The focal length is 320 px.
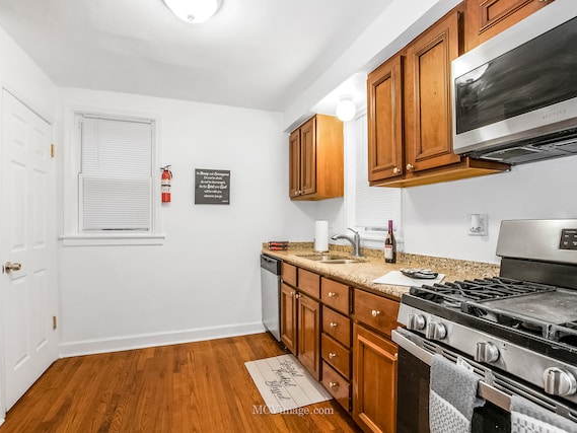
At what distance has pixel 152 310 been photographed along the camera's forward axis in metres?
3.21

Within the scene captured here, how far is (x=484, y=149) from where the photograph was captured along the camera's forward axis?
1.34 m

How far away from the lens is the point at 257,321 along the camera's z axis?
11.6 feet

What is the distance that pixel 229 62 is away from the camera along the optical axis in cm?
254

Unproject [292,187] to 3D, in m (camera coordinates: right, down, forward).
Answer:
(0.05, -0.32, 3.56)

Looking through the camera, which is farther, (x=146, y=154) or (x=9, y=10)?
(x=146, y=154)

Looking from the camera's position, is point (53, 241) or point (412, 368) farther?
point (53, 241)

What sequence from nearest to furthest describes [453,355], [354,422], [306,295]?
[453,355]
[354,422]
[306,295]

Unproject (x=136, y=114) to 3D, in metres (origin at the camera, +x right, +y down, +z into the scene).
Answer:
(-1.48, -1.00, 3.18)

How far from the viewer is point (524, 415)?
0.75 meters

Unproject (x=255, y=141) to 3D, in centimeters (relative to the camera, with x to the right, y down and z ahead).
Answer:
(-37, -83, 359)

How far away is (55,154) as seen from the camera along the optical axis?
9.39ft

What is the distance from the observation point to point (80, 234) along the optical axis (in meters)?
3.04

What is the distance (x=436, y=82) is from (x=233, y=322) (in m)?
2.90

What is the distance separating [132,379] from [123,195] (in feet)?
5.46

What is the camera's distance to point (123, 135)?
3.20m

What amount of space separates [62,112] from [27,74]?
1.88 ft

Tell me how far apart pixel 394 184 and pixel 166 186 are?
2197 mm

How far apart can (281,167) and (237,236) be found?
0.92 meters

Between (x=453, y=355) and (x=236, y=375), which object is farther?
(x=236, y=375)

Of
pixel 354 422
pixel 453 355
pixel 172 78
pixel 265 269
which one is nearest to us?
pixel 453 355

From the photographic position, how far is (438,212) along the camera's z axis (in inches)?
79.8

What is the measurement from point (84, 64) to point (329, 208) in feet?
8.26
